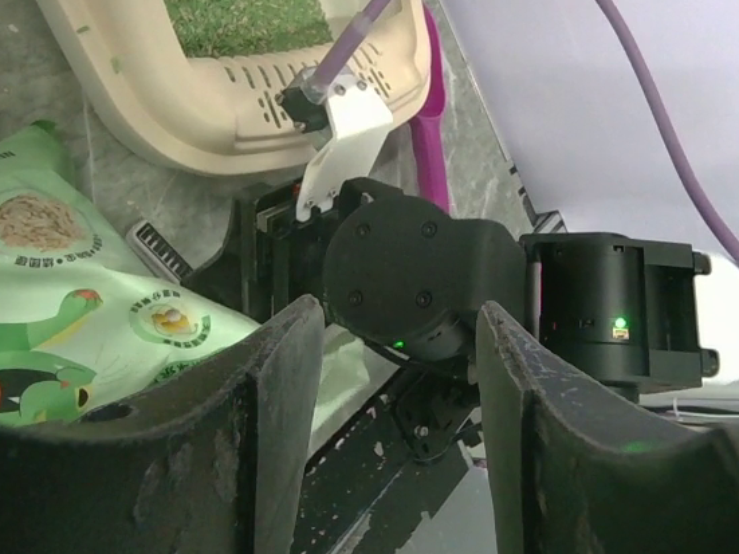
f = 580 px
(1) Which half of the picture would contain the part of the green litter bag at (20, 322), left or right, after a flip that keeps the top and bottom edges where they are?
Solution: Right
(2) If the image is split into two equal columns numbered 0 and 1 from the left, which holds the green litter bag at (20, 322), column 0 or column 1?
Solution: Column 0
